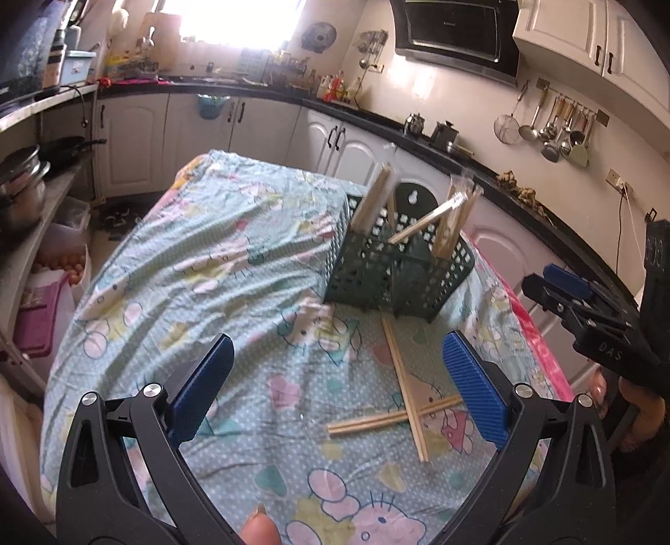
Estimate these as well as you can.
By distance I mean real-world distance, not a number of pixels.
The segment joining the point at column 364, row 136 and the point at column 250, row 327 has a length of 1091 mm.
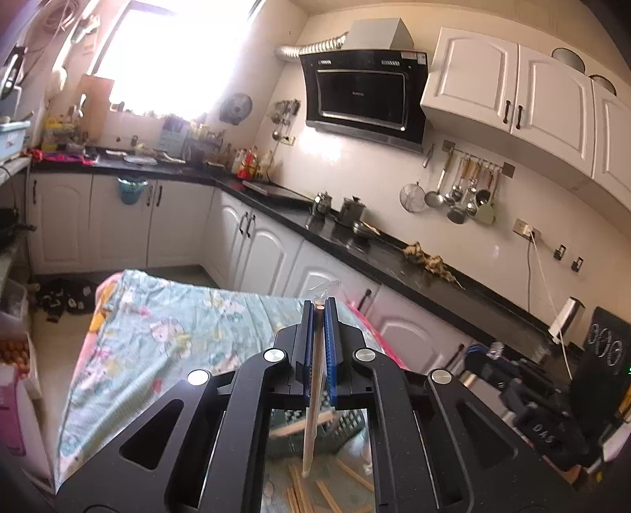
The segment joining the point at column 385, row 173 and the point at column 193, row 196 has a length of 1203 mm.
